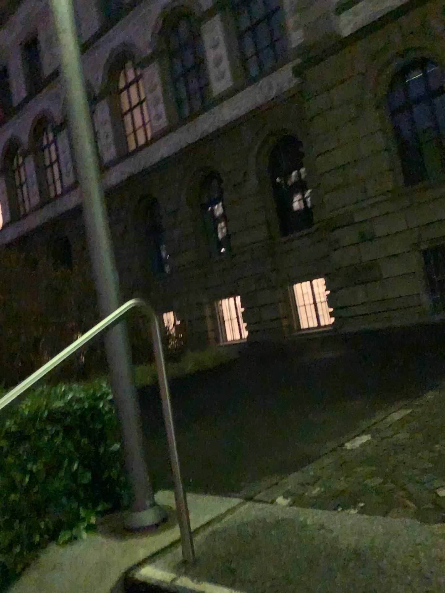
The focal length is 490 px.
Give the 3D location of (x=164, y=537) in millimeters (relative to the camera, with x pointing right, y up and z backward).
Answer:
(-241, -1048, -2090)

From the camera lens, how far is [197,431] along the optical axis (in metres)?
4.32

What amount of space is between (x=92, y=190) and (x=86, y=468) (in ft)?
4.52

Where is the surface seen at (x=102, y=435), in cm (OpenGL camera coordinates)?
(-62, -76, -258)

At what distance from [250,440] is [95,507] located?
4.59 ft

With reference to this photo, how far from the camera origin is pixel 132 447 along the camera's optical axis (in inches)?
92.0

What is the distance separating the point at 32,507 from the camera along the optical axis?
225 cm

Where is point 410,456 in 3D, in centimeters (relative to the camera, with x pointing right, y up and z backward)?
(95, -84, -249)

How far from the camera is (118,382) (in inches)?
90.7

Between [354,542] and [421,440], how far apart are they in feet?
3.77

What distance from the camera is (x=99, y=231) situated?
234 centimetres

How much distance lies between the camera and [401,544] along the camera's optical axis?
1670mm

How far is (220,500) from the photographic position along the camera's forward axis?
2414 mm

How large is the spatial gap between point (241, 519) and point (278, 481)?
45cm

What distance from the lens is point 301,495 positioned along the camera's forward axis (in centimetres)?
227

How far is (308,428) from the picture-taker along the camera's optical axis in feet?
11.7
